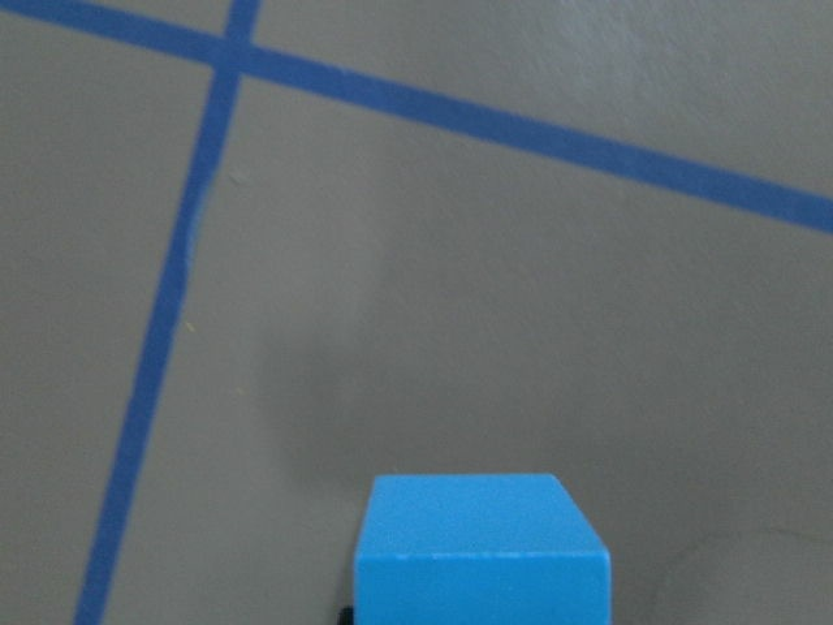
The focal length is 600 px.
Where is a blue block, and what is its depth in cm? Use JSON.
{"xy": [458, 550], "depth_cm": 11.3}
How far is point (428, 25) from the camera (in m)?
0.197
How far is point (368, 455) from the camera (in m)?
0.199
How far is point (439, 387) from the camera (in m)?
0.197
